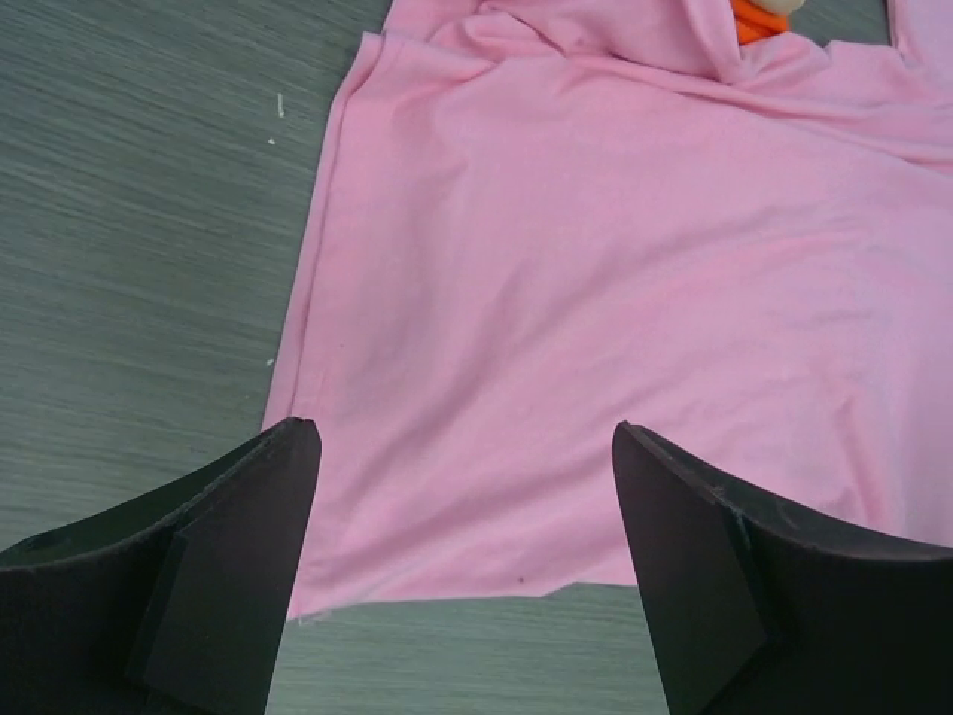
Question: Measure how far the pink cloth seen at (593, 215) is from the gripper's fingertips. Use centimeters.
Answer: 21.1

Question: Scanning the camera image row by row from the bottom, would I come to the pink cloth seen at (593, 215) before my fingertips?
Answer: no

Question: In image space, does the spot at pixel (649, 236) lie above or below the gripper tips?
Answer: above

